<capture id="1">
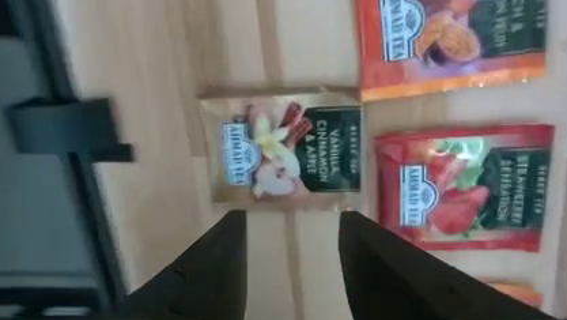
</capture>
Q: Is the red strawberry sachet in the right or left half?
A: right
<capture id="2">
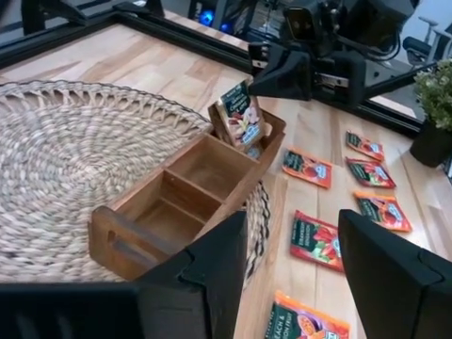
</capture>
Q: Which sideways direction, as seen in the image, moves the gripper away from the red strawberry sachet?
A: left
